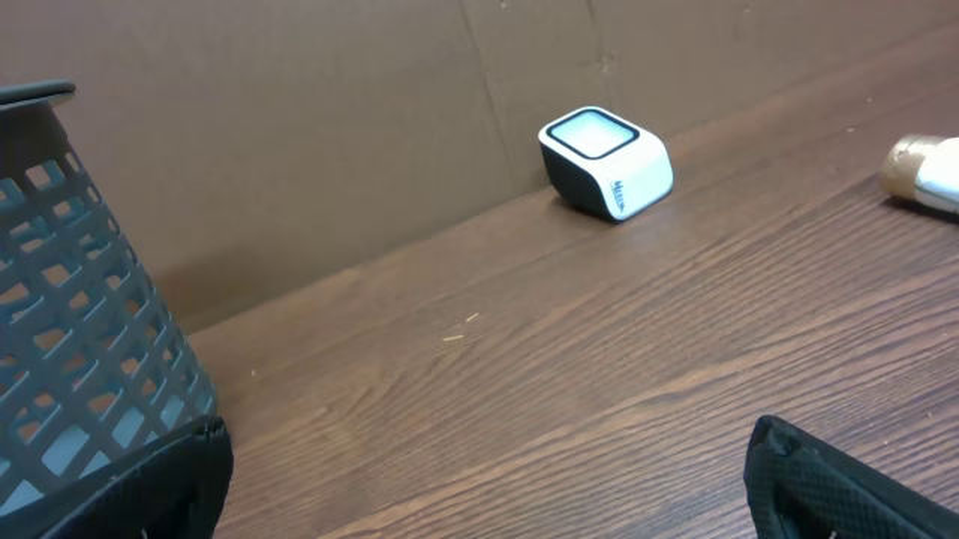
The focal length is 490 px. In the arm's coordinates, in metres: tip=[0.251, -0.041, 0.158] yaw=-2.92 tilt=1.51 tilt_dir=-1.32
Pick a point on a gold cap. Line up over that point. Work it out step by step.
Gold cap: at (914, 147)
Where the gripper would land: below the image
Gap right in the image ≈ 0.296 m
Gap up in the image ≈ 0.290 m
Image right, in the arm's axes = (cos(yaw), sin(yaw)) = (cos(-2.92), sin(-2.92)) = (-0.976, -0.220)
Image up, in the arm's axes = (-sin(yaw), cos(yaw)) = (0.220, -0.976)
Move = gap right · image right + gap up · image up = 0.296 · (-0.976, -0.220) + 0.290 · (0.220, -0.976) = (-0.225, -0.348) m
New position = tip + move = (0.251, -0.041) + (-0.225, -0.348) = (0.026, -0.389) m
Length of the move = √((-0.225)² + (-0.348)²) = 0.414 m
Lined up to begin with (within 0.02 m)? 0.414 ≥ 0.02, so no
